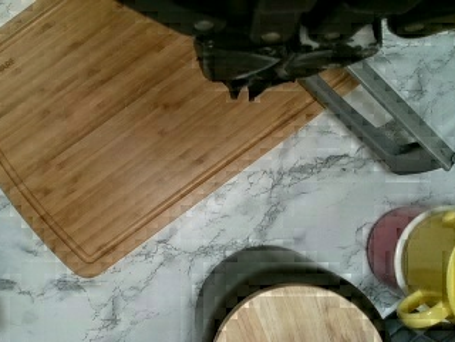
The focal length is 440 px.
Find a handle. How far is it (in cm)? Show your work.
Location: (420, 319)
Endpoints: (404, 322), (439, 299)
Size in the image = sqrt((439 - 404)^2 + (322 - 299)^2) = 42 px
Actual size: about 3.3 cm
Depth = focal length * actual size / size in the image = 440 * 3.3 / 42 = 34.6 cm
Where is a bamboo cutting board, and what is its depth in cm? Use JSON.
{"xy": [110, 137], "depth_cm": 49.4}
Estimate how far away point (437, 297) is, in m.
0.354
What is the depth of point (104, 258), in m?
0.492
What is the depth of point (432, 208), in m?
0.431
